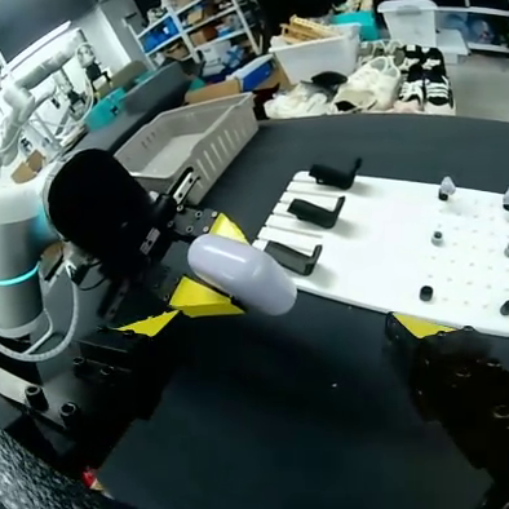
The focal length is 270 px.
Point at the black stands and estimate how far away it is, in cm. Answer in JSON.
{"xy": [313, 211], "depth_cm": 29.2}
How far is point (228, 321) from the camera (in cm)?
27.3
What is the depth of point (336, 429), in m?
0.169
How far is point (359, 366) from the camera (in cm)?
20.0
